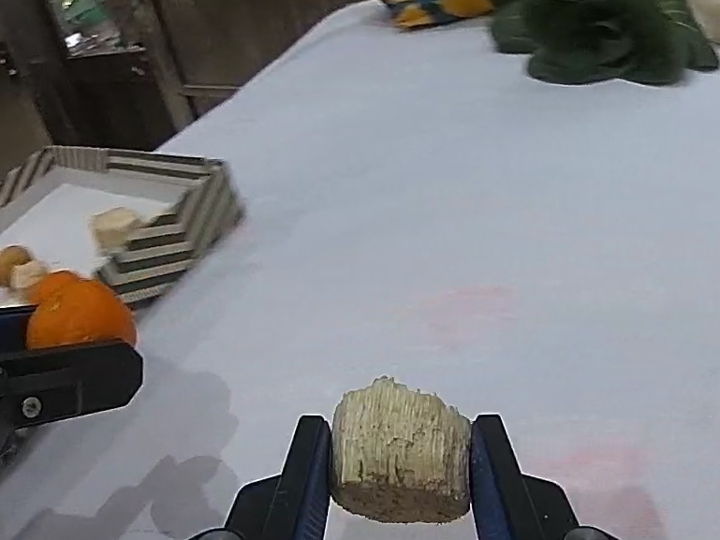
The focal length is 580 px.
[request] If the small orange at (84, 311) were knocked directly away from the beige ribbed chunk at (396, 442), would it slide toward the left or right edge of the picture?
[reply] Left.
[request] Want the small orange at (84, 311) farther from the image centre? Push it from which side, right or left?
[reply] Right.
